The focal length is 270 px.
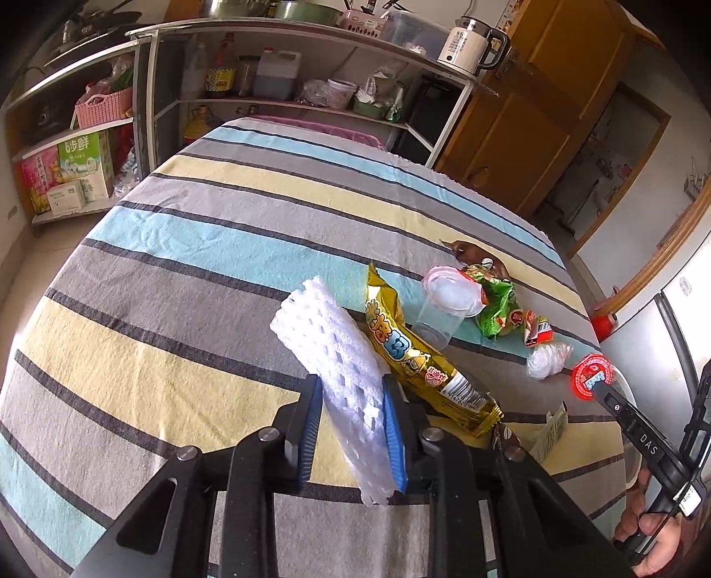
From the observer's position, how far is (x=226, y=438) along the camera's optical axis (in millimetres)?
106

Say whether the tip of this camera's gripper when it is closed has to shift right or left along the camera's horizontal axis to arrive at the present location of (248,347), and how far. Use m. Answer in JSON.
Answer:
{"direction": "left", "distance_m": 0.055}

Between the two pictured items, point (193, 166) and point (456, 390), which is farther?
point (193, 166)

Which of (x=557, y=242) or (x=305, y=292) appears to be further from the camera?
(x=557, y=242)

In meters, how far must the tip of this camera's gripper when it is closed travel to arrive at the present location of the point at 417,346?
0.038

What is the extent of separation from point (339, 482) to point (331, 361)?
2.32 inches

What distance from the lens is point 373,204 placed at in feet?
0.833

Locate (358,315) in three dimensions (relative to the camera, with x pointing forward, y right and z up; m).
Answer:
(0.171, 0.004, -0.003)

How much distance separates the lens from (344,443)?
10.6cm

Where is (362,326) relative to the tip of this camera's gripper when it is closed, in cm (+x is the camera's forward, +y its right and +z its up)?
(3.6, 0.6, 2.6)

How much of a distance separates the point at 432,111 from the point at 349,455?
1255 millimetres

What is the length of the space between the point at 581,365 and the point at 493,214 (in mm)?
254

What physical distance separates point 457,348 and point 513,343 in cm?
6.8

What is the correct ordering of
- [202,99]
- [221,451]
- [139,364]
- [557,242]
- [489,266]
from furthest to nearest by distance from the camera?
[557,242] > [202,99] > [489,266] > [139,364] > [221,451]

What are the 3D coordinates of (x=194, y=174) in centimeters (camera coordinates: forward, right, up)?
(20.8, -15.3, 13.1)

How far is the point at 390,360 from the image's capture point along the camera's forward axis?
0.144 meters

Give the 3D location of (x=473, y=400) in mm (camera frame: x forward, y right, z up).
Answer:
(130, 65, -48)

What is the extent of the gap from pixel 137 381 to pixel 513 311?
25.1 cm

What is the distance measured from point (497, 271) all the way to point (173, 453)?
283 mm

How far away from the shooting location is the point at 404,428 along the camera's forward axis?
8.0 cm

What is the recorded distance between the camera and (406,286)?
19.9 cm

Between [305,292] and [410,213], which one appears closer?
[305,292]

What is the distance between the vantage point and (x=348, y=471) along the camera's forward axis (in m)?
0.114

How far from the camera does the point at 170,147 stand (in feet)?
2.638

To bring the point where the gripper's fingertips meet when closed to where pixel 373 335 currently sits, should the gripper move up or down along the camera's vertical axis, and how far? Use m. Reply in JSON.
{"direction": "up", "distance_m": 0.021}

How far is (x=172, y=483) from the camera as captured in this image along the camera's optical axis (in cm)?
5.1

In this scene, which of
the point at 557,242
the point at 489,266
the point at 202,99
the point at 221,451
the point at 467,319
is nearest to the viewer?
the point at 221,451
